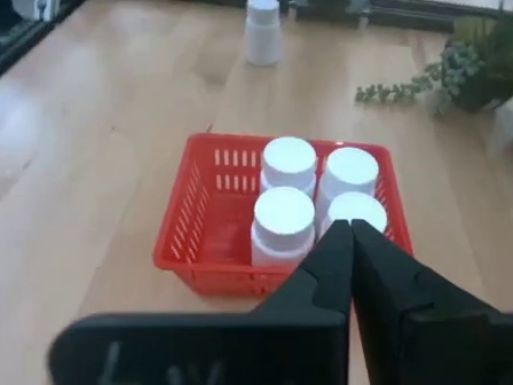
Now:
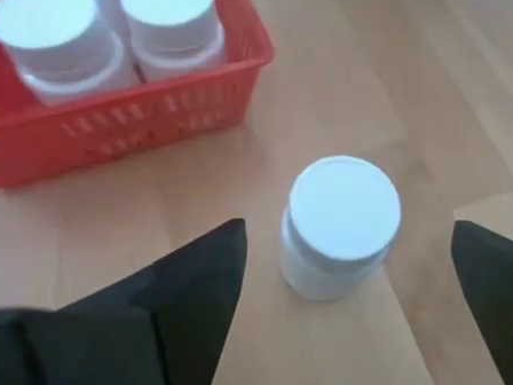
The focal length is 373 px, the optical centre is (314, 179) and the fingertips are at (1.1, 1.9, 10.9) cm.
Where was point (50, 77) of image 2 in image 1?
[271, 246]
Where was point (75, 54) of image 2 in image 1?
[293, 239]
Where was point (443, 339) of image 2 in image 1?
out of view
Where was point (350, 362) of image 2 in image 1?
out of view
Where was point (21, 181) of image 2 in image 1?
[213, 293]
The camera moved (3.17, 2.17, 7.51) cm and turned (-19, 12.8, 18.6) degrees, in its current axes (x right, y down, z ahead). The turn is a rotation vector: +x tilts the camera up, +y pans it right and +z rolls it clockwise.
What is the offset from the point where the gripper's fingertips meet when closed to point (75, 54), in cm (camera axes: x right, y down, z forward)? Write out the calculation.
Same point in image 1: (293, 239)
Lens distortion: small
With the camera's turn undone = (293, 239) rotated by (19, -12.8, -18.6) degrees = (208, 134)
Parallax in x = 208 - 75 = 133 px
Pixels from centre = 208 - 314 = -106 px
Depth = (focal length * move right - pixels from centre * move ahead) / parallax = (373 * 3.17 - (-106) * 7.51) / 133 = (1182.41 - (-796.06)) / 133 = 1978.47 / 133 = 14.9 cm
Right of the camera ~ -9.7 cm
Down from the camera ~ -5.1 cm
From the fingertips = (right, down, depth) - fingertips = (-9.7, -5.1, 14.9) - (1.1, 1.9, 10.9) = (-10.8, -7.0, 4.0) cm
Would closing now pinch that exact spot? no
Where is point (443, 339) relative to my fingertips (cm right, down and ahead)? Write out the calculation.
Same point in image 1: out of view, so can't triangulate
Estimated depth ~ 17.4 cm
Right of the camera = (x - centre x) * depth / focal length = (443 - 314) * 17.4 / 373 = 6.0 cm
Down from the camera = (y - centre y) * depth / focal length = (339 - 179) * 17.4 / 373 = 7.5 cm
From the fingertips = (right, down, depth) - fingertips = (6.0, 7.5, 17.4) - (1.1, 1.9, 10.9) = (4.9, 5.6, 6.5) cm
Would closing now pinch that exact spot? no
